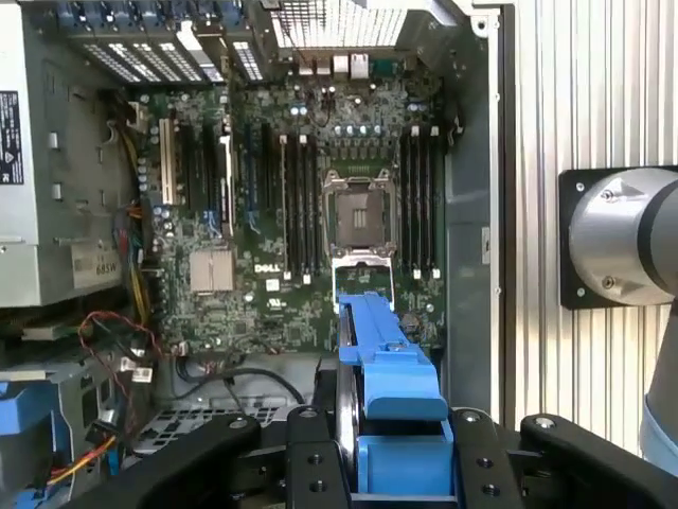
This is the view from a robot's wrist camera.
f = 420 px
Q: Does the spot at pixel 351,356 or the spot at pixel 563,230 sit farther from the camera?
A: the spot at pixel 563,230
Q: distance camera the spot at pixel 519,231
[mm]
A: ~490 millimeters
Q: Need depth of the spot at pixel 242,267 from the camera. [mm]
A: ~452 millimeters
